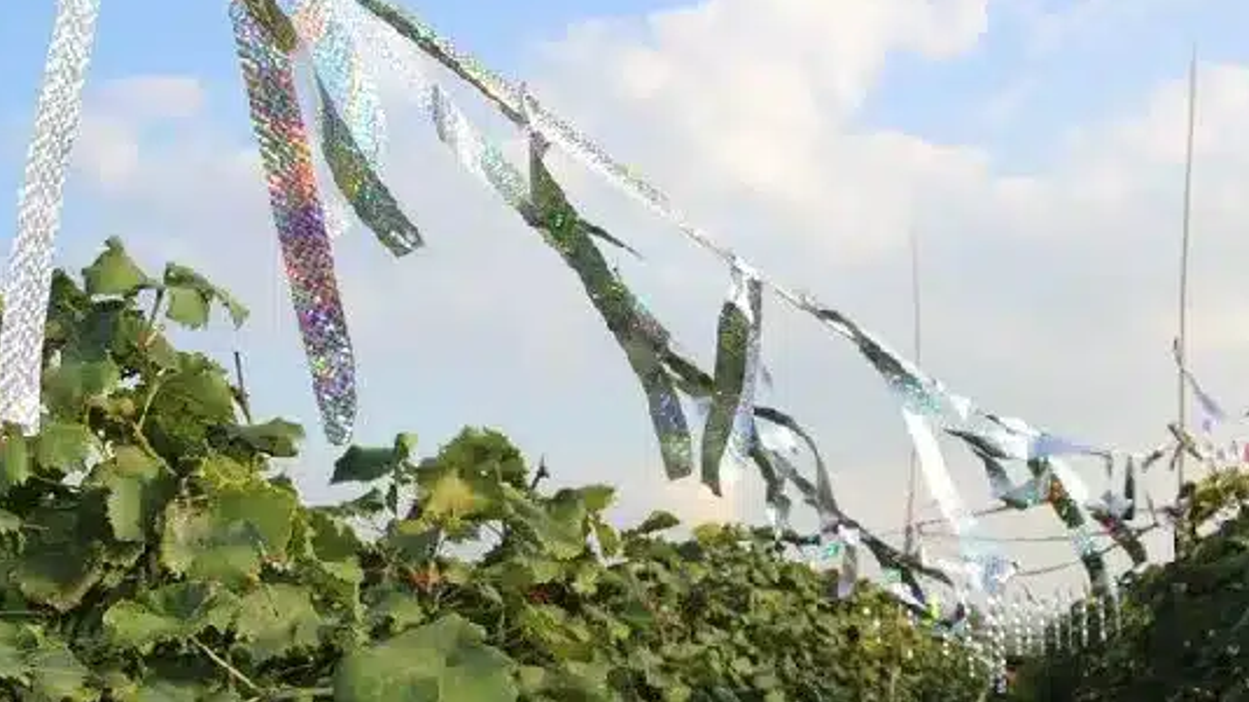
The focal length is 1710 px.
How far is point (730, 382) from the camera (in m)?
2.527
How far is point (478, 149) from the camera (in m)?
2.314
